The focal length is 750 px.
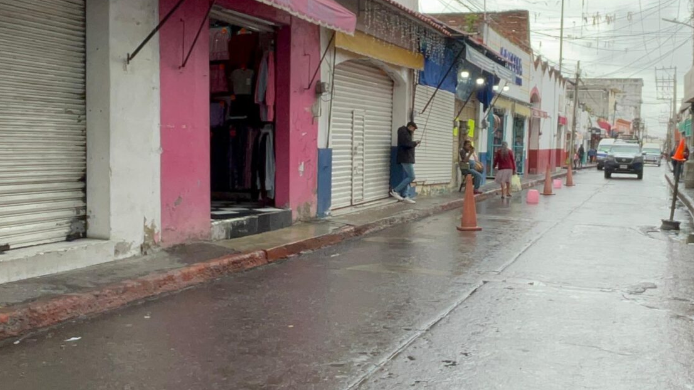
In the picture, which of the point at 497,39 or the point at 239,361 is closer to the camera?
the point at 239,361

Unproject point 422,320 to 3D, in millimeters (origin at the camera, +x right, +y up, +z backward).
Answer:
(629, -1014, -6085)

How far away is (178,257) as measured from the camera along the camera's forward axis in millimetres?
8492

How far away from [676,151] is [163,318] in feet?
51.2

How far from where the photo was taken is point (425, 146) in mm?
18894

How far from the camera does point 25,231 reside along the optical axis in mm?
7551

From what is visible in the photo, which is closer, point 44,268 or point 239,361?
point 239,361

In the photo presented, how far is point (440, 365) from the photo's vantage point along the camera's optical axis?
4.85 m

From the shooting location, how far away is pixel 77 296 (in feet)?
21.0

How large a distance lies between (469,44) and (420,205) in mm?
4797

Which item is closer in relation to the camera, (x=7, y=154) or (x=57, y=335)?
(x=57, y=335)

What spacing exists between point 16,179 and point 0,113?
25.3 inches

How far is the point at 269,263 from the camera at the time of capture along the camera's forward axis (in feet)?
29.9

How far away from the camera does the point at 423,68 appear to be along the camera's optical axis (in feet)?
56.8

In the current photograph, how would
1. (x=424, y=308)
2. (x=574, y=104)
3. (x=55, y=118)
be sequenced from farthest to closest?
1. (x=574, y=104)
2. (x=55, y=118)
3. (x=424, y=308)

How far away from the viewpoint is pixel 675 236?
12017 mm

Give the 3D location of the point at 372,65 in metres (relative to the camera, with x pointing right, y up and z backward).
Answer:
(0.54, 2.59, -15.03)

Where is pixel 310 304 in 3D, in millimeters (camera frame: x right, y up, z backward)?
(-308, -967, -6763)

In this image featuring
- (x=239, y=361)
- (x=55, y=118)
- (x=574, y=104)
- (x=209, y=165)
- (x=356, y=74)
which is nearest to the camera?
(x=239, y=361)

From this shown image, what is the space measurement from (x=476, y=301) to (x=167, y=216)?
398 cm

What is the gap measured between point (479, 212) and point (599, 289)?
28.6 ft

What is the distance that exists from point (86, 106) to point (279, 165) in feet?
13.9

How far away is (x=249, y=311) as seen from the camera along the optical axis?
6.50 metres
